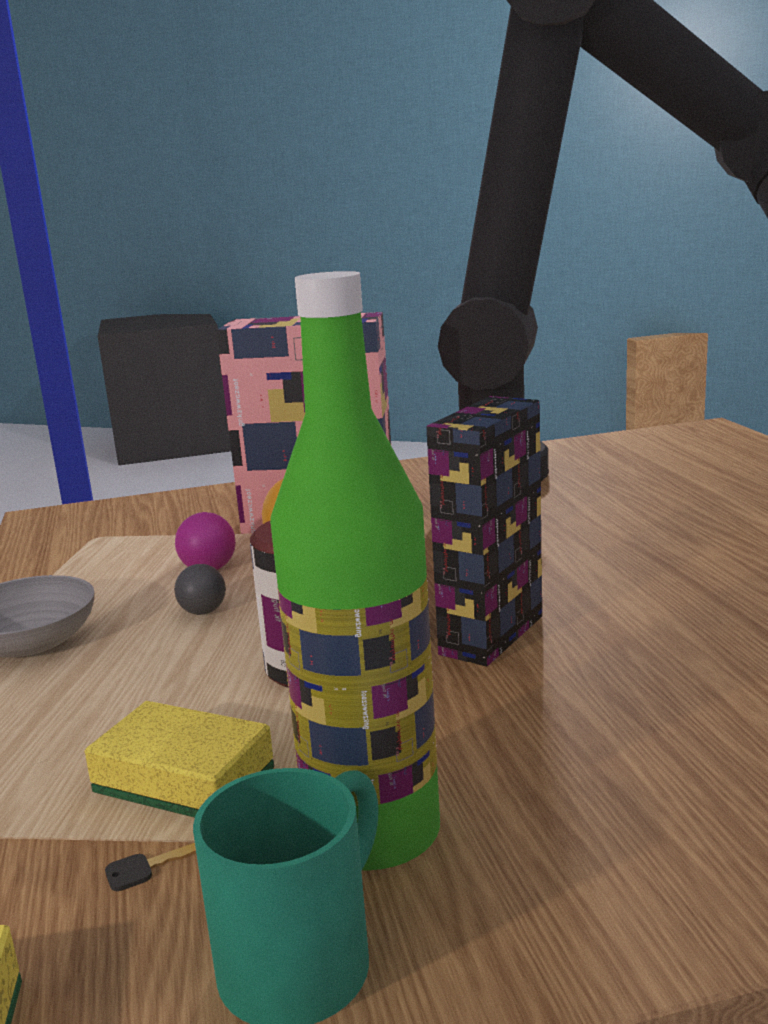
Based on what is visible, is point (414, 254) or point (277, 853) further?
point (414, 254)

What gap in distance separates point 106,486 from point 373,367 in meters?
2.880

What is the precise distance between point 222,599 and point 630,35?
681mm

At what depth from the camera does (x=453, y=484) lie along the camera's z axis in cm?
68.3

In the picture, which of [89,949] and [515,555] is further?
[515,555]

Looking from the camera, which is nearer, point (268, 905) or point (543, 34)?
point (268, 905)

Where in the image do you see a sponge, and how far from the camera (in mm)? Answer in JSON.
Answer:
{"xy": [175, 756], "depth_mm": 573}

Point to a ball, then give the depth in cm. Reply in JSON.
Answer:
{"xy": [200, 589], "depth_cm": 80.9}

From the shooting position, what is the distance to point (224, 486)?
118.0 centimetres

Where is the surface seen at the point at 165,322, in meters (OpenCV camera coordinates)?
(-0.876, -0.759, 3.950)

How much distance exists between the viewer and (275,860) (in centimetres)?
47.6

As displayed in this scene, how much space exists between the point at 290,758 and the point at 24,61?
4228mm

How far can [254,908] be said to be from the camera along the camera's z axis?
404 millimetres

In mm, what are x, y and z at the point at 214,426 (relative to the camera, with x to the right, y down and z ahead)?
(-678, -342, 3941)

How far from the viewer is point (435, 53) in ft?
11.239

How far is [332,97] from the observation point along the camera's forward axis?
3616 millimetres

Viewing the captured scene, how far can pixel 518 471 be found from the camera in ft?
2.350

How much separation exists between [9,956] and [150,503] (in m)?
0.730

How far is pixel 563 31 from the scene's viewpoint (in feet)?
3.116
